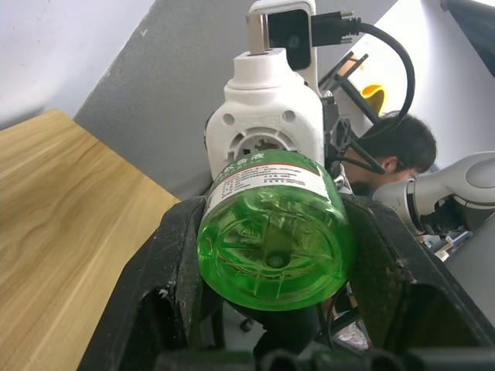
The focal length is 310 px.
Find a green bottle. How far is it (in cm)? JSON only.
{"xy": [277, 245], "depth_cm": 8.3}
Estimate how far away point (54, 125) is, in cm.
47.6
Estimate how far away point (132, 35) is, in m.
0.624
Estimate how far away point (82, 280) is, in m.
0.327
